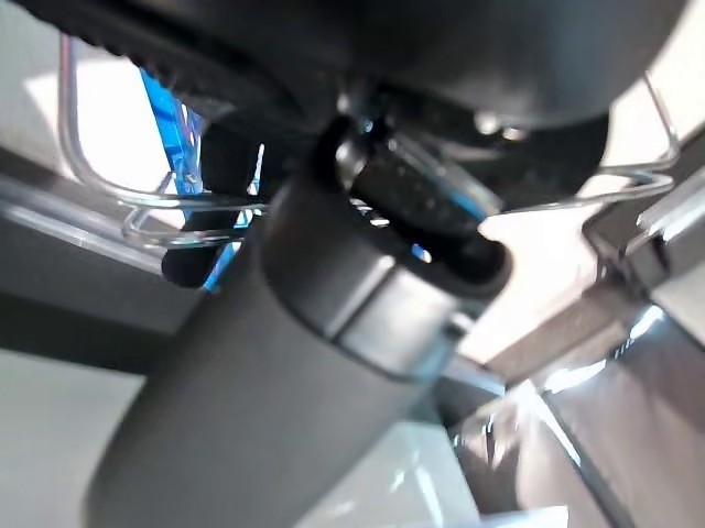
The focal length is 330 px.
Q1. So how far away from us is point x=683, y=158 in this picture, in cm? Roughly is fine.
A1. 73 centimetres

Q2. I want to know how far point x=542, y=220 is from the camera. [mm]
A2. 876 millimetres

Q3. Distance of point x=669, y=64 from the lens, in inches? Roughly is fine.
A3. 26 inches

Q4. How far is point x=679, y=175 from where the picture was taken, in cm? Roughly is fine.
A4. 73 centimetres

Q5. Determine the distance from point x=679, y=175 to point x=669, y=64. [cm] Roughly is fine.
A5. 23 centimetres

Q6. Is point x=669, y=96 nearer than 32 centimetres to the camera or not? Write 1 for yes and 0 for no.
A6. 0

